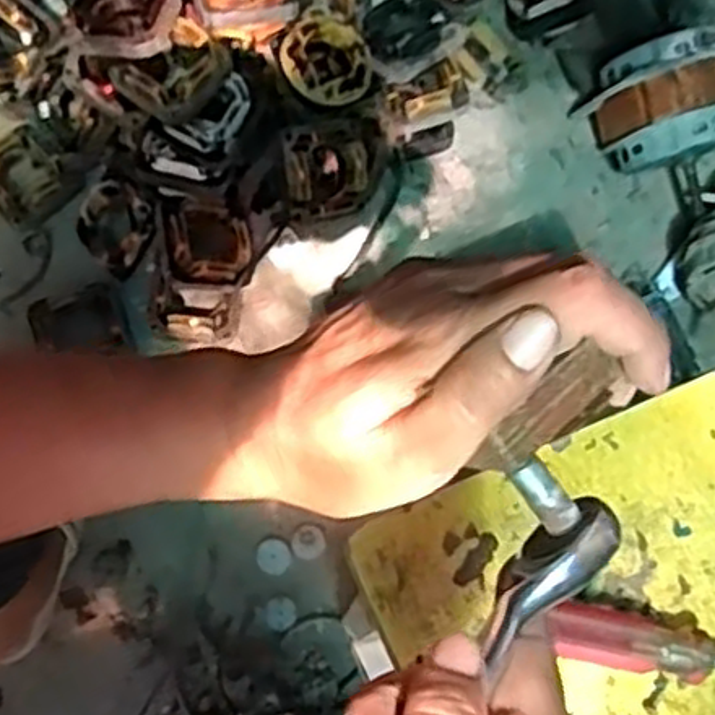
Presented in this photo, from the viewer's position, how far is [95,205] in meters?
0.920

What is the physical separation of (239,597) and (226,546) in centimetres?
4.7

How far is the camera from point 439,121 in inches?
37.24

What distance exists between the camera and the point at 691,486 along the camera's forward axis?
1.458 feet

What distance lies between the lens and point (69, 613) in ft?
2.693

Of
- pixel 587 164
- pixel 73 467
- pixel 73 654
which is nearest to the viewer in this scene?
pixel 73 467

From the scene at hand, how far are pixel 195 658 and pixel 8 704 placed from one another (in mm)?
161

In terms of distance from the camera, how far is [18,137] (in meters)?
0.934

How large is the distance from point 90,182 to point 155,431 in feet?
2.170

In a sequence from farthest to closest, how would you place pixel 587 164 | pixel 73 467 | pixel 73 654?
1. pixel 587 164
2. pixel 73 654
3. pixel 73 467

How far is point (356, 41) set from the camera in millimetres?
919

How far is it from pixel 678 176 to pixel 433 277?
2.451 ft

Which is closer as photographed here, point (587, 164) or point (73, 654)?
point (73, 654)

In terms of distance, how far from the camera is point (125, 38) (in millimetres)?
830

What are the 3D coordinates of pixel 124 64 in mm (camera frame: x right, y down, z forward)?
(-194, -236, 846)

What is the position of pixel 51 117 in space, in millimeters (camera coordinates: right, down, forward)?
(-282, -215, 930)

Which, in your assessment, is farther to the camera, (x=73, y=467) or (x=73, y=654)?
(x=73, y=654)

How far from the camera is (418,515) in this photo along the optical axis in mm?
435

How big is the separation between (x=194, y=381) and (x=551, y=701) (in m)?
0.153

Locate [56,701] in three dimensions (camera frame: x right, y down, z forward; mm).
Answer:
(-255, 290, 793)

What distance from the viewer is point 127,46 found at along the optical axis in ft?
2.727

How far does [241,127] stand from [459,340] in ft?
2.093
